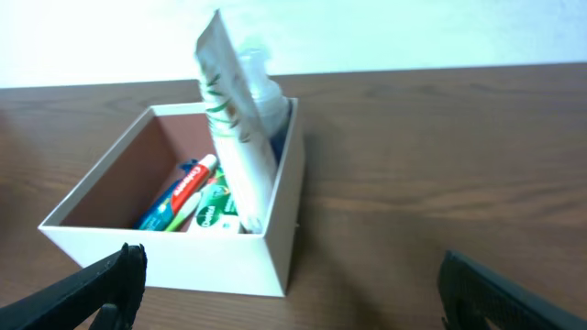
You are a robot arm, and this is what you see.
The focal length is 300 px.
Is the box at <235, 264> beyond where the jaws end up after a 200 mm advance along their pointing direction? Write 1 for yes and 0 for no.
0
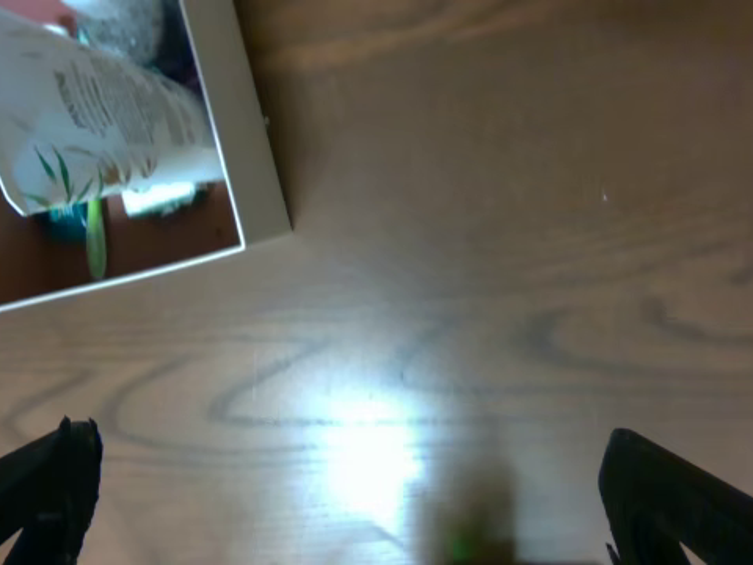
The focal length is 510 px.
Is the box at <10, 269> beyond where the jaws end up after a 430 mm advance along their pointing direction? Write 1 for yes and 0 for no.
0
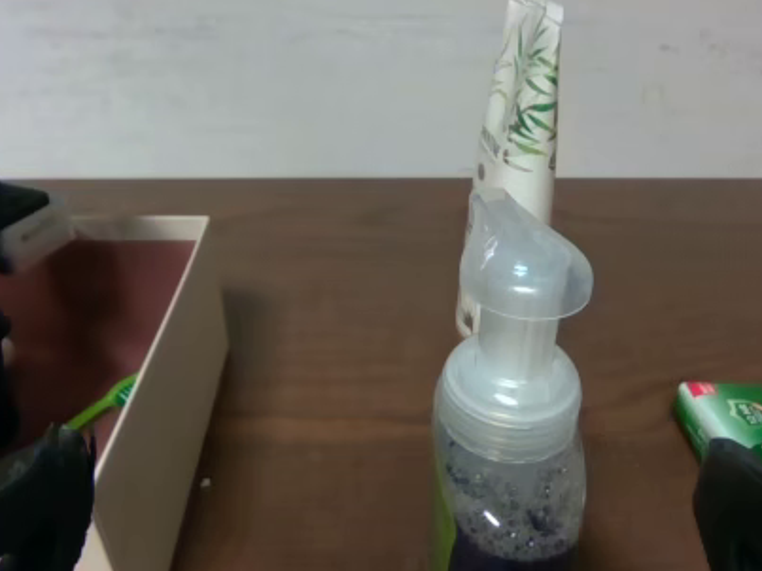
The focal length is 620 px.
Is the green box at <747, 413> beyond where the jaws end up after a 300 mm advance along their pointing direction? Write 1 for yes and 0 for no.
0
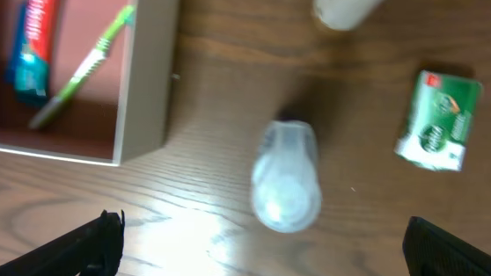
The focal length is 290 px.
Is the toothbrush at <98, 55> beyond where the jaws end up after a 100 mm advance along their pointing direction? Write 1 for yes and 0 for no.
1
